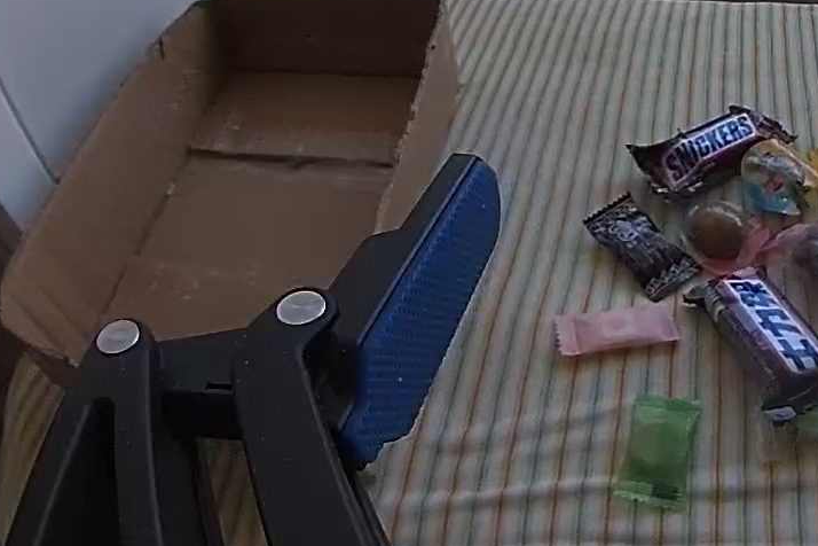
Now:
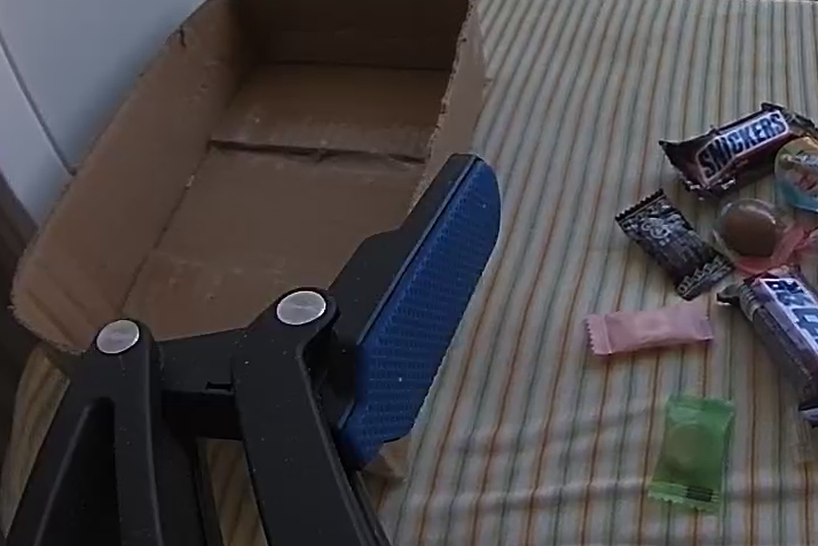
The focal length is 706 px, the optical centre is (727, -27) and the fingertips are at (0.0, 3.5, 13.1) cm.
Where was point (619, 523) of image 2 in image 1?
[585, 521]
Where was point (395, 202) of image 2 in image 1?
[370, 206]
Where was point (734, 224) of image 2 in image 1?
[701, 226]
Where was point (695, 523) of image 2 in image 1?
[661, 521]
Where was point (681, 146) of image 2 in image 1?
[648, 149]
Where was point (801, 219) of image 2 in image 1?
[767, 221]
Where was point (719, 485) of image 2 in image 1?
[684, 483]
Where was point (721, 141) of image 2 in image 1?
[687, 144]
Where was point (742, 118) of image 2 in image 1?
[710, 121]
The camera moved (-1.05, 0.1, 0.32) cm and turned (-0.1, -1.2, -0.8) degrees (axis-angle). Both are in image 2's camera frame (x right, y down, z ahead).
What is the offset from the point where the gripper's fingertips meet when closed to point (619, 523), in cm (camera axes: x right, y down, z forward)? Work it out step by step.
Match in image 1: (585, 521)
Lens distortion: too large to triangulate
Depth ≈ 18.1 cm
Right of the camera ≈ -3.6 cm
Down from the camera ≈ 18.4 cm
From the fingertips = (right, down, depth) - fingertips = (-3.6, 18.4, 18.1) - (0.0, 3.5, 13.1) = (-3.6, 14.9, 5.0) cm
Would the fingertips close on that exact spot? no
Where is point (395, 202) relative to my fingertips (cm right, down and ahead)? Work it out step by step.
Match in image 1: (370, 206)
Lens distortion: too large to triangulate
Depth ≈ 29.4 cm
Right of the camera ≈ -15.6 cm
Down from the camera ≈ 10.8 cm
From the fingertips = (right, down, depth) - fingertips = (-15.6, 10.8, 29.4) - (0.0, 3.5, 13.1) = (-15.6, 7.3, 16.3) cm
Would the fingertips close on that exact spot? no
